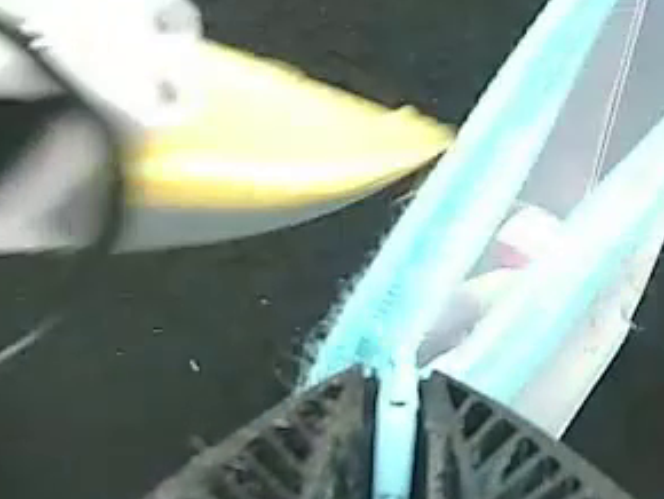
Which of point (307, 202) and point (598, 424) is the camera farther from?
Point (598, 424), by depth.
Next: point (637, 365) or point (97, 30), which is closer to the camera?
Point (97, 30) is in front.
